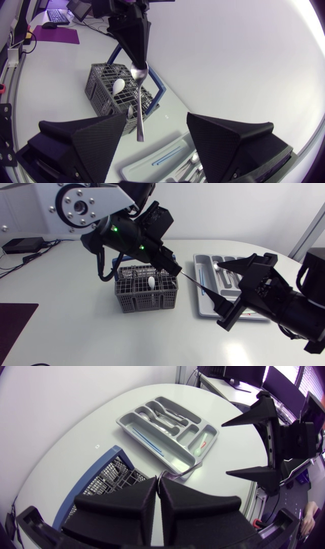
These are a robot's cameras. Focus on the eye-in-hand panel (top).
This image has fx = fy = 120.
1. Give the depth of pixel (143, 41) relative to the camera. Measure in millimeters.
150 millimeters.
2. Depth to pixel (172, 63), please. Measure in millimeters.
839 millimeters.
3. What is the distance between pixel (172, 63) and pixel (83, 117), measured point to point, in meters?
0.694 meters.
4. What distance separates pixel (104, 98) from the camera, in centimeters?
30.1 centimeters.
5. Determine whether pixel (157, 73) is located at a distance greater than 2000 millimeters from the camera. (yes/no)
No.
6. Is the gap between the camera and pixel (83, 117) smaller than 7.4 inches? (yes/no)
No.
